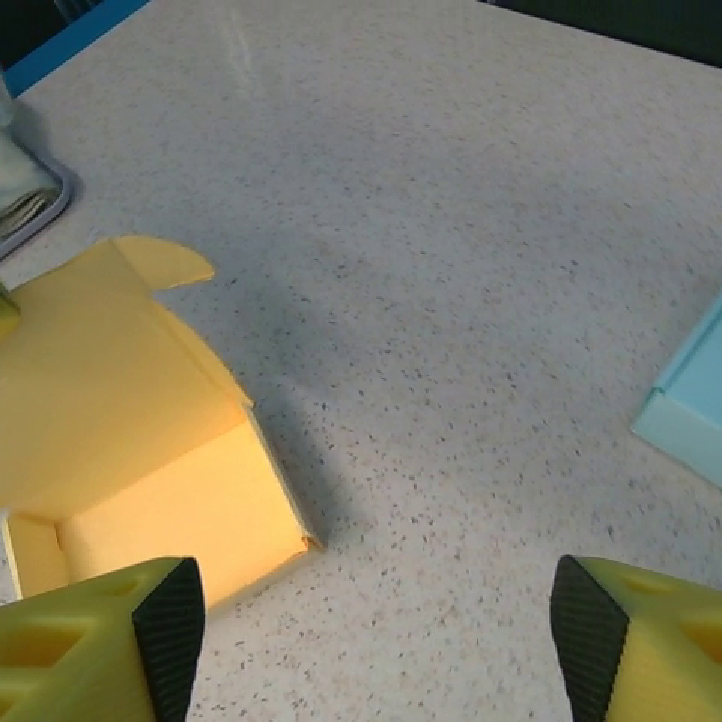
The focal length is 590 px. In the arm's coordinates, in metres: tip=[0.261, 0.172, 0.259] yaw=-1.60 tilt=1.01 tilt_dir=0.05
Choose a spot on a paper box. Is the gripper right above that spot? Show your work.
Paper box: pixel (101, 424)
Spot straight below the gripper: (435, 679)
Gap right in the picture ~ -0.164 m
Gap up in the picture ~ 0.114 m
Picture right, in the arm's axes = (cos(yaw), sin(yaw)) = (cos(-1.60), sin(-1.60)) = (-0.029, -1.000)
Picture up, in the arm's axes = (-sin(yaw), cos(yaw)) = (1.000, -0.029)
Move = gap right * picture right + gap up * picture up = -0.164 * (-0.029, -1.000) + 0.114 * (1.000, -0.029) = (0.119, 0.161) m
New position = tip + move = (0.261, 0.172) + (0.119, 0.161) = (0.380, 0.333) m
Length of the move = sqrt(0.119**2 + 0.161**2) = 0.200 m
Lined up (within 0.02 m)? 0.200 >= 0.02, so no
